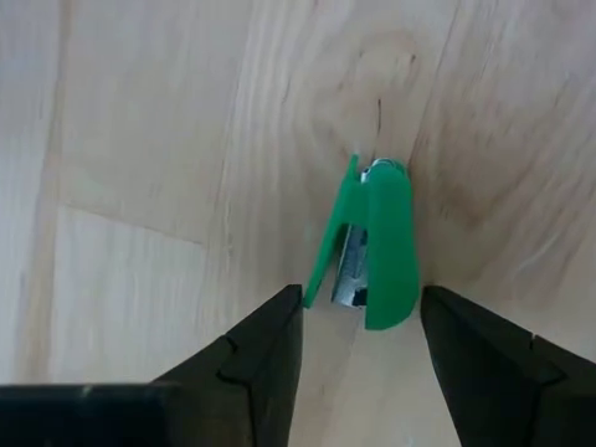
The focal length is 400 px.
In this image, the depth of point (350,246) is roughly 102 millimeters.
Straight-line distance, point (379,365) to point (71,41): 120 millimeters.
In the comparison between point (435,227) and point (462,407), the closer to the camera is point (462,407).
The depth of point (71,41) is 107 millimeters.
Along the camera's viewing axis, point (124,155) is 112 millimeters out.
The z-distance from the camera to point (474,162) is 96 millimeters.
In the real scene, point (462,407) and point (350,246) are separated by 44 millimeters, point to point.
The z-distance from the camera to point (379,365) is 114 millimeters.
